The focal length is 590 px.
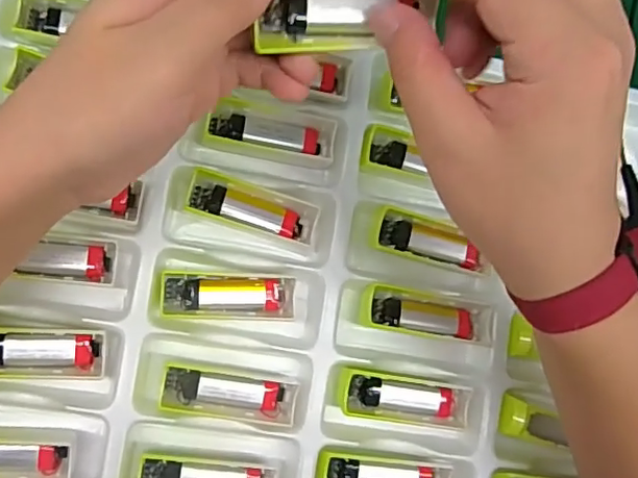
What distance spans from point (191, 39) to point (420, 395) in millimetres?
257

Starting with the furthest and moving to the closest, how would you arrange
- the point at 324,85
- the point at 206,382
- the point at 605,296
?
1. the point at 324,85
2. the point at 206,382
3. the point at 605,296

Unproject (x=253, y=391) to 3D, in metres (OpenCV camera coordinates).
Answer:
(-0.038, 0.089, 0.339)

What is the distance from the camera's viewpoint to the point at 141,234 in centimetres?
32.9

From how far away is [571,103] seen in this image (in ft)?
0.677

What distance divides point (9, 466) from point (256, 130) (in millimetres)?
237

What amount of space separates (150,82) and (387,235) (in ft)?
0.700

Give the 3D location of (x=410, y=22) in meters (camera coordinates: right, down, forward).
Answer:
(0.034, -0.084, 0.235)

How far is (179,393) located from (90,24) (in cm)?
21.0

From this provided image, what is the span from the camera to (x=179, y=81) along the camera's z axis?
201 mm

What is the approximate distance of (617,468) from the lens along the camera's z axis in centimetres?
29.9

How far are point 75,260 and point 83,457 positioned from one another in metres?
0.116

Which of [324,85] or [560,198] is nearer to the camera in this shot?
[560,198]

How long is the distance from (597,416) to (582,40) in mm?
175

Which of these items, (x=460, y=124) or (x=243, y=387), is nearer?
(x=460, y=124)

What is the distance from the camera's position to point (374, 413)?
0.357m

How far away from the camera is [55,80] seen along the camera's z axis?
199 mm

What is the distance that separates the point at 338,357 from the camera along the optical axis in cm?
35.2

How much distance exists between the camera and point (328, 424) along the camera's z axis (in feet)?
1.161

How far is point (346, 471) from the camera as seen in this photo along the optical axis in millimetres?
352

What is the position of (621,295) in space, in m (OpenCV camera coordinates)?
(0.118, 0.022, 0.246)

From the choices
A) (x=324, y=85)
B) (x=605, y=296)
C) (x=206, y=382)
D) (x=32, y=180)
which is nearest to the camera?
(x=32, y=180)

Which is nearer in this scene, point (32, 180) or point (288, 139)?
point (32, 180)
